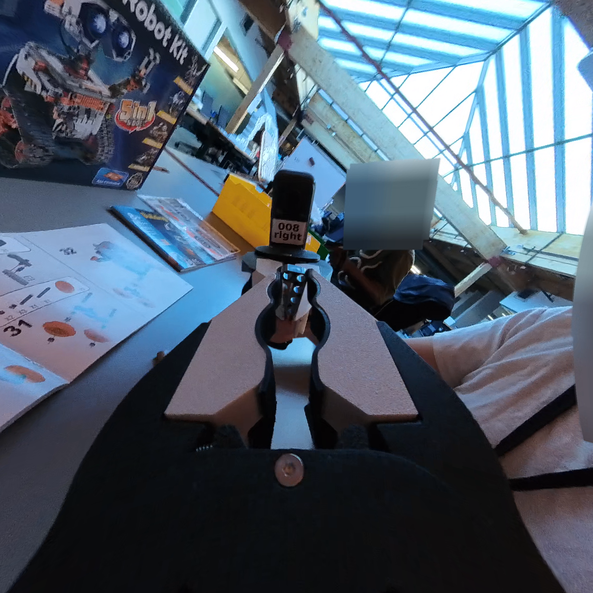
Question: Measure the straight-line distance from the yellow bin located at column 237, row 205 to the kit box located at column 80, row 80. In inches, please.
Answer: Estimated: 14.9 in.

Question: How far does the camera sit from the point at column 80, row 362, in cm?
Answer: I'd estimate 16.6 cm.

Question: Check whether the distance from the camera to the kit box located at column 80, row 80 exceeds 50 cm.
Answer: nope

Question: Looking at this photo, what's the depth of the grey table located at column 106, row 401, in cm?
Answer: Approximately 16.4 cm.

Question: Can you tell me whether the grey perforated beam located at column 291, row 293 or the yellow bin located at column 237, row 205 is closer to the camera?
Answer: It looks like the grey perforated beam is nearer.

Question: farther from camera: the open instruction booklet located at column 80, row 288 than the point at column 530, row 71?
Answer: nope

